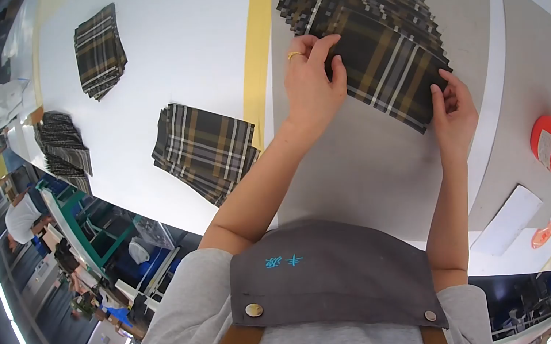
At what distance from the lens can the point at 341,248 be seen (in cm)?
23.8

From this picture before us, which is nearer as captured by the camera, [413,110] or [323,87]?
[323,87]

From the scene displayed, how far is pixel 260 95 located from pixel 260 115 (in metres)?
0.036

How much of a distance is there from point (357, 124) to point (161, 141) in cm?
39.8

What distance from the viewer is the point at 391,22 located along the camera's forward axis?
9.39 inches

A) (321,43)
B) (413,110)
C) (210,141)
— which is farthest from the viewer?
(210,141)

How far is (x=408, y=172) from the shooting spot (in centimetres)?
35.3

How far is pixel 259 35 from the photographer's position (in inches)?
12.21

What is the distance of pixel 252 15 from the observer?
0.296 meters

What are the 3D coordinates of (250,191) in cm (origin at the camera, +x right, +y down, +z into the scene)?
(-3.4, 2.6, 30.2)

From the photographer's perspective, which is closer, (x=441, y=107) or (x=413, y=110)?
(x=441, y=107)

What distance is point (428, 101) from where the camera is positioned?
27.9 cm

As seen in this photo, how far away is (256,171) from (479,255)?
1.996ft

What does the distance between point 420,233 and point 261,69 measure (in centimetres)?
45.1

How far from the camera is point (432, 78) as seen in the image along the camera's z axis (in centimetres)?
26.2

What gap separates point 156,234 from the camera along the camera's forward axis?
3.859ft

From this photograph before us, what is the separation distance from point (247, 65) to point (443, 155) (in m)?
0.338

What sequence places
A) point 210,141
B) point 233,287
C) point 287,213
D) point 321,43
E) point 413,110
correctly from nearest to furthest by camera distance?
1. point 233,287
2. point 321,43
3. point 413,110
4. point 210,141
5. point 287,213

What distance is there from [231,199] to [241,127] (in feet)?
0.475

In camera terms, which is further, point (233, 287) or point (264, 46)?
point (264, 46)

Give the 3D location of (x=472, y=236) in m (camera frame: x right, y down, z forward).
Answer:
(0.471, 0.150, 0.368)

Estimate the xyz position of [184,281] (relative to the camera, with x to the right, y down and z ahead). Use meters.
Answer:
(-0.105, 0.119, 0.214)

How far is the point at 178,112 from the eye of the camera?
1.362 feet
